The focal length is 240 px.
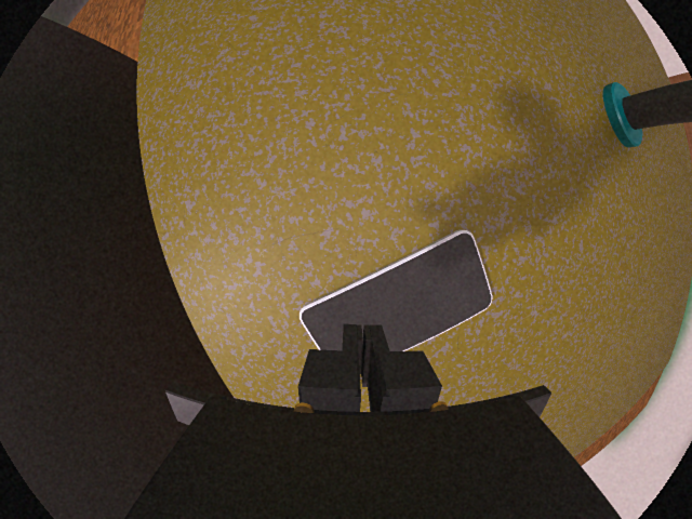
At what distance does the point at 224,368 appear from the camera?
0.708 feet

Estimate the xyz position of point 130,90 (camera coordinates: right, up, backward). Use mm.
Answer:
(-634, 498, -382)

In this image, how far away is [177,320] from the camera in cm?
49.7

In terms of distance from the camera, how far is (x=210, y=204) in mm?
181

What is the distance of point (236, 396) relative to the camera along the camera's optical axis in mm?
224

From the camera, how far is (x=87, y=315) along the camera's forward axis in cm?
24.9

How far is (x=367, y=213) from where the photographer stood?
0.584 feet

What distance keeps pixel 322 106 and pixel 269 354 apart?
0.218 m

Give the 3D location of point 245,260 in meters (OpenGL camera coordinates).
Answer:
(-0.083, 0.000, -0.190)

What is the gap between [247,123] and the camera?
0.166 meters

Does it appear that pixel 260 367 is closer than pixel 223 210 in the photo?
No

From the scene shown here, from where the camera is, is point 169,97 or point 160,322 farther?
point 160,322

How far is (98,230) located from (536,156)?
69.9 cm

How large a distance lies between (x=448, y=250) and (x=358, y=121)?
0.390 feet

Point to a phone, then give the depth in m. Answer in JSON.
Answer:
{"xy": [407, 296], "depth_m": 0.181}

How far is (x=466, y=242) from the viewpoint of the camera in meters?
0.170

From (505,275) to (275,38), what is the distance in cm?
29.6
